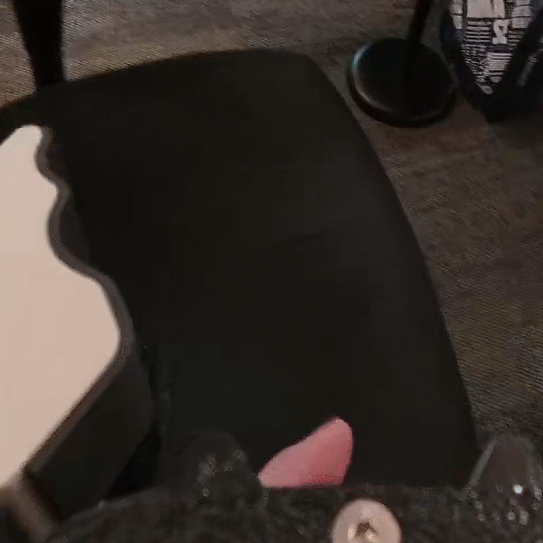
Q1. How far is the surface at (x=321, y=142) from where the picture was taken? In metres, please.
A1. 0.61 m, roughly.

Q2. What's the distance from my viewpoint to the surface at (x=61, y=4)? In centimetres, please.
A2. 54 cm or so.

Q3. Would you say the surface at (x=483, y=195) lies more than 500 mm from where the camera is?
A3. yes

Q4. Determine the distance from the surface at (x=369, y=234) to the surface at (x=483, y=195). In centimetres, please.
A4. 61 cm or so.

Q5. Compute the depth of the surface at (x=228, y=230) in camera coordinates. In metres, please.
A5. I'd estimate 0.57 m.

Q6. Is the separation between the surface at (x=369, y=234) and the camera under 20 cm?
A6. no

